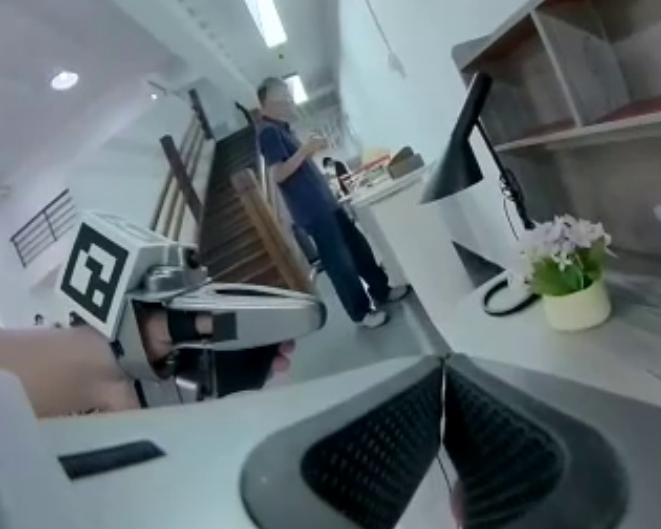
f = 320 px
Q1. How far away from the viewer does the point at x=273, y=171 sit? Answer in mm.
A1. 1815 mm.

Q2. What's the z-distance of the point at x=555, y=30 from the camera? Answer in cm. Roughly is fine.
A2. That's 31 cm.

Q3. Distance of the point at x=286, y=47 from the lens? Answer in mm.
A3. I'd say 3278 mm.

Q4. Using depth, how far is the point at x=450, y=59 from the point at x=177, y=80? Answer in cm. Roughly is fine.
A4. Best guess: 557 cm.

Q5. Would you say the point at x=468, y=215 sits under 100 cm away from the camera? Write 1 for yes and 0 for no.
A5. 0

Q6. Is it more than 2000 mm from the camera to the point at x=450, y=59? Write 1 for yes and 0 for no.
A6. 0

